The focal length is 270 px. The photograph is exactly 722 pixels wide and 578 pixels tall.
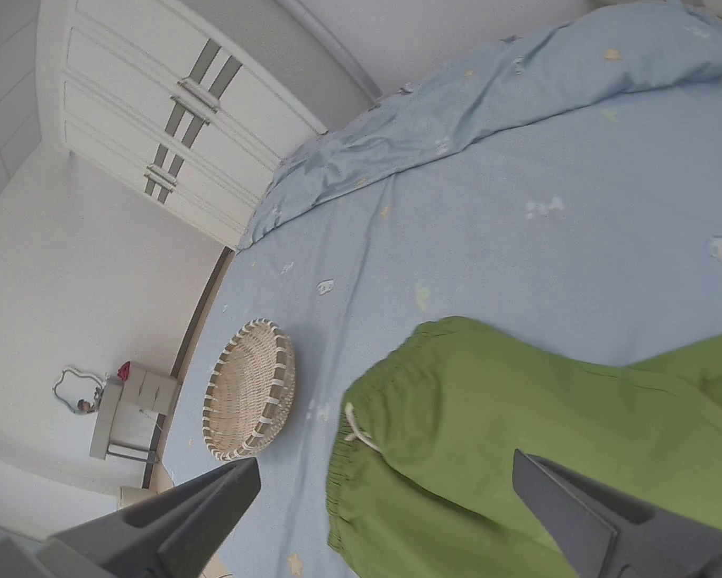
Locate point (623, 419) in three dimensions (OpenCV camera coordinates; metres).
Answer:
(0.201, 0.093, 0.139)

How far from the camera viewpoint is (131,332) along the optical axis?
2319 millimetres

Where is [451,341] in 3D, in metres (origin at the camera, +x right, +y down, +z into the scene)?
(0.094, 0.053, 0.271)

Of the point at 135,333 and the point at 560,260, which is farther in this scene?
the point at 135,333

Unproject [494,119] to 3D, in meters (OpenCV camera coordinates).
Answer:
(0.238, -0.318, 0.434)

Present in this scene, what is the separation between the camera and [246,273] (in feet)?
3.18

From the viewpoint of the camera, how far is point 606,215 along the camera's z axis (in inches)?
9.68

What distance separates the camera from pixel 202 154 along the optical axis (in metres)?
1.39

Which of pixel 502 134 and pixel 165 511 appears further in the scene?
pixel 502 134

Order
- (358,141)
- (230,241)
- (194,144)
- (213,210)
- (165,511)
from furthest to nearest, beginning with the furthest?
(230,241) > (213,210) > (194,144) > (358,141) > (165,511)

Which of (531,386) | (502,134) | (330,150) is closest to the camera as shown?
(531,386)

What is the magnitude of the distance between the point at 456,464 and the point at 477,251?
26.3 centimetres

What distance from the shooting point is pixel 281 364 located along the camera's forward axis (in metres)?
0.40

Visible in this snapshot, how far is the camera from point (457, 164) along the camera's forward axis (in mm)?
472

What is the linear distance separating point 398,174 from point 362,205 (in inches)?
4.12

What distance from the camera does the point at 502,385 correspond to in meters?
0.20

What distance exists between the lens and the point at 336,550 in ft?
0.79

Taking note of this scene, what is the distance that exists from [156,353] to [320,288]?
9.676 ft

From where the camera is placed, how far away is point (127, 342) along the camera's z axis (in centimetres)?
227.1

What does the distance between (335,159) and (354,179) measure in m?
0.12

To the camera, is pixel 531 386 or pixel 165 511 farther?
pixel 531 386

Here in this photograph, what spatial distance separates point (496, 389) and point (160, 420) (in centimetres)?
366.0

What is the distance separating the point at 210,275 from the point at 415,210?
3.25 m
